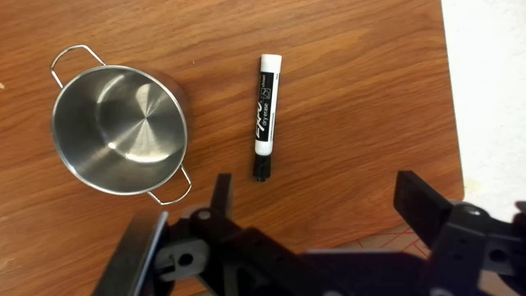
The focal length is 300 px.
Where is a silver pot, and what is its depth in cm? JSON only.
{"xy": [119, 131], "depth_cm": 28.5}
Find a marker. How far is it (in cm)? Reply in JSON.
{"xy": [267, 111], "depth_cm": 28.0}
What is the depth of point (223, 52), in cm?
27.5
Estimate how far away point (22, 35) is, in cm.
25.5
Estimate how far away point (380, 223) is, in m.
0.341
